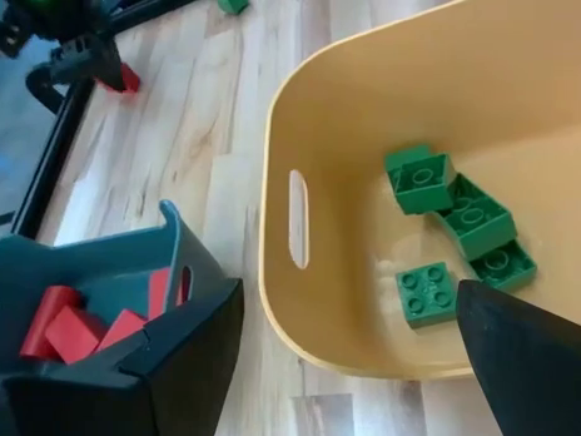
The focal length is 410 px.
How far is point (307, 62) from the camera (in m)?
0.235
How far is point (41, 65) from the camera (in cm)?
56.4
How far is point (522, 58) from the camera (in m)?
0.243
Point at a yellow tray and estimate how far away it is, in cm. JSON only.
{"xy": [556, 89], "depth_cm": 26.0}
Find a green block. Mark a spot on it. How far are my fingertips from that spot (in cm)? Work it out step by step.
Where the fingertips would meet: pixel (354, 300), depth ~ 11.0 cm
Green block: pixel (422, 282), depth ~ 25.5 cm
Forward = object depth - fingertip depth = 25.5 - 11.0 = 14.5 cm
Right of the fingertips ~ 5.7 cm
Down from the fingertips ~ 1.5 cm
Distance = sqrt(forward**2 + right**2 + down**2) = sqrt(14.5**2 + 5.7**2 + 1.5**2) = 15.7 cm
